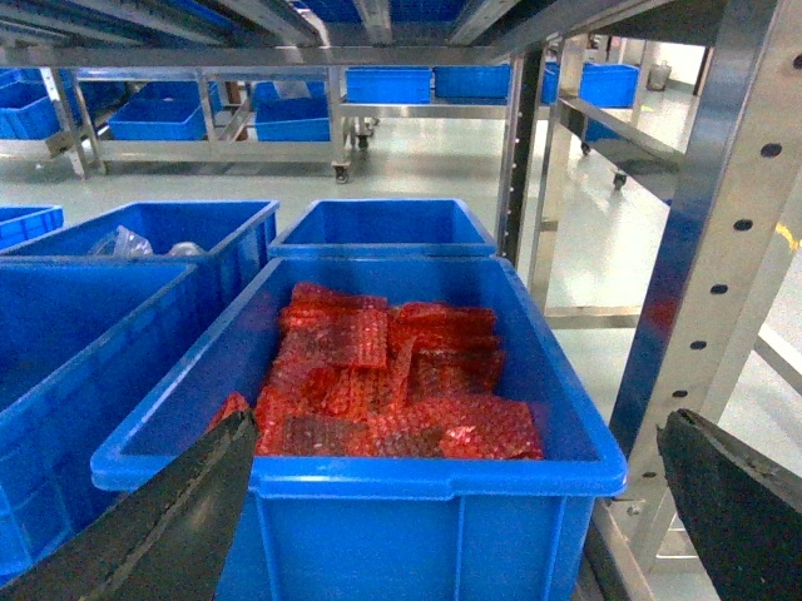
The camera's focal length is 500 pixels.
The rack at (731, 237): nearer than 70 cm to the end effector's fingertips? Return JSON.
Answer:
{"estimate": true}
